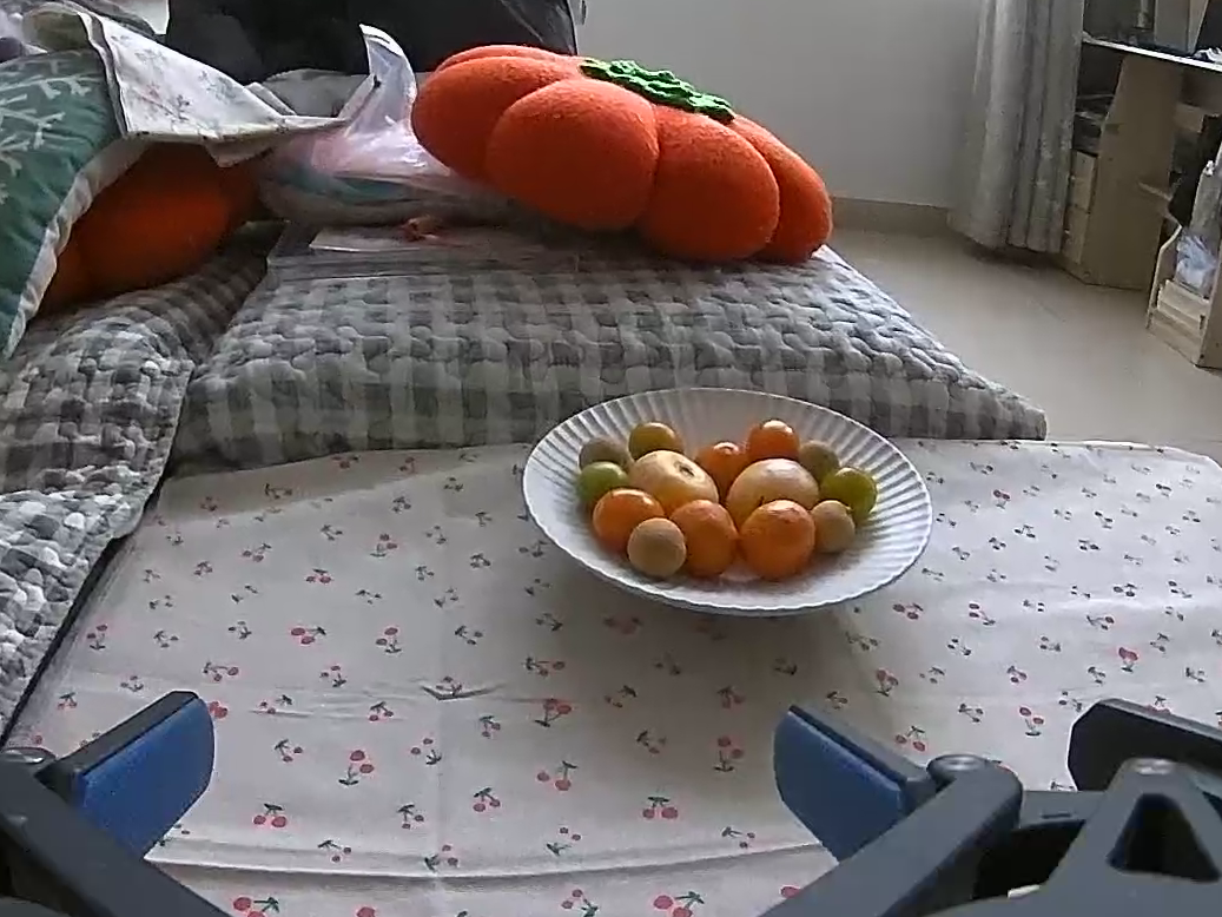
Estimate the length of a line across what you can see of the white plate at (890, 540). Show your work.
Physical size ≈ 21.2 cm
Edges: (523, 473), (930, 529)
Size in pixels = √((930 - 523)² + (529 - 473)²) = 411 px
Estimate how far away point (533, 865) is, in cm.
30.6
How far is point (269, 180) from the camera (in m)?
0.750
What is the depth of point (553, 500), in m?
0.450
